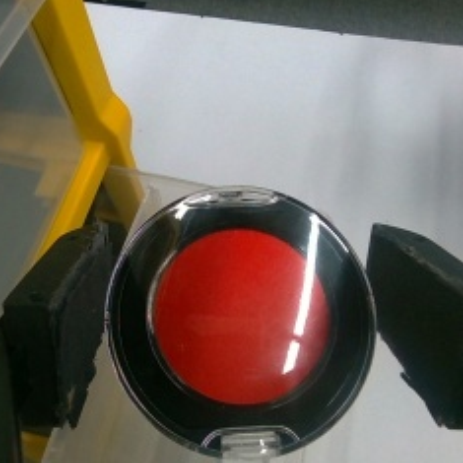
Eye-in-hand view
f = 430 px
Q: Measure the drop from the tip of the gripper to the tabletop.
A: 0.152m
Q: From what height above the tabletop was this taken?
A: 0.257m
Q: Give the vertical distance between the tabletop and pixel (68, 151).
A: 0.129m
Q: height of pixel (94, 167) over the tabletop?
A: 0.119m
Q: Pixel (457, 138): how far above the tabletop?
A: 0.000m
